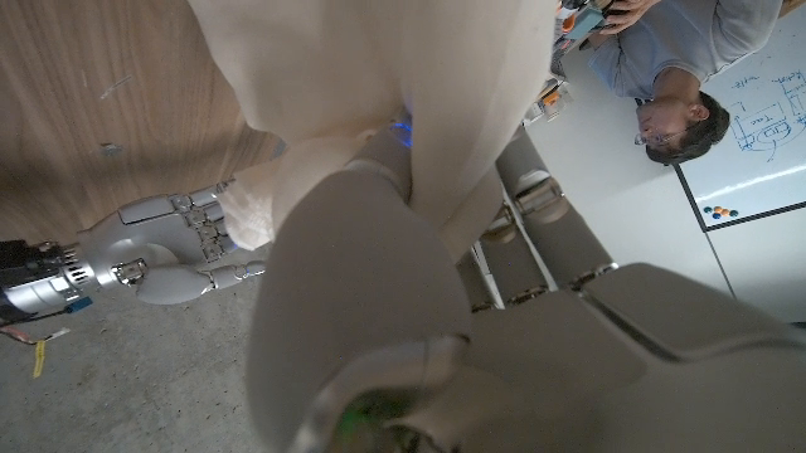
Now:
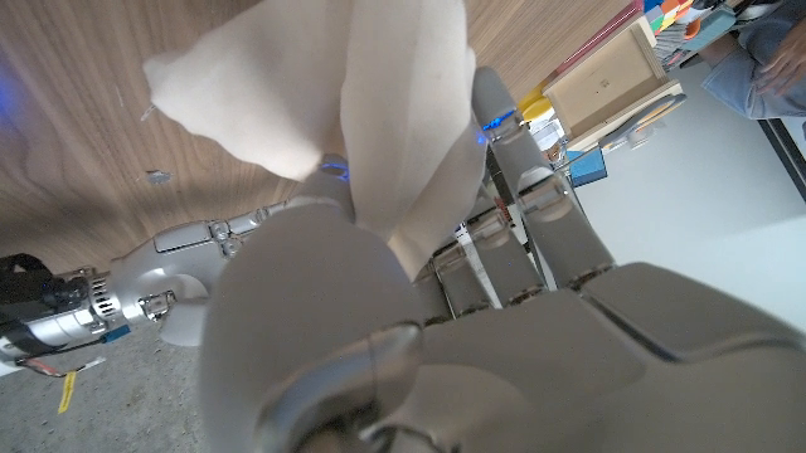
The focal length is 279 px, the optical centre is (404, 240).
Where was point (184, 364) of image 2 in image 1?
[135, 340]
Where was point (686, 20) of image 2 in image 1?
[563, 17]
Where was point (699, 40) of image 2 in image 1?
[577, 32]
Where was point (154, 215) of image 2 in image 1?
[102, 187]
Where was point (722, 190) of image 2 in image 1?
[612, 156]
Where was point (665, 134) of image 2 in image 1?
[572, 108]
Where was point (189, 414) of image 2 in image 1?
[148, 385]
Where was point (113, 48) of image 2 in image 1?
[85, 40]
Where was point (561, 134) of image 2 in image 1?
hidden
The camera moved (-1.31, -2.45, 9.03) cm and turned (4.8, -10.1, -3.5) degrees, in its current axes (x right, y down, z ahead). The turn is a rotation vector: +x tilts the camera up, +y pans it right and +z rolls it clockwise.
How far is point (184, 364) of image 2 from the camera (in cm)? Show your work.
In image 1: (135, 340)
Lens distortion: small, but non-square pixels can throw off triangulation
Depth ≈ 62.9 cm
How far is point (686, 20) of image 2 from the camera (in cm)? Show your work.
In image 1: (563, 17)
Lens distortion: small, but non-square pixels can throw off triangulation
Depth ≈ 48.6 cm
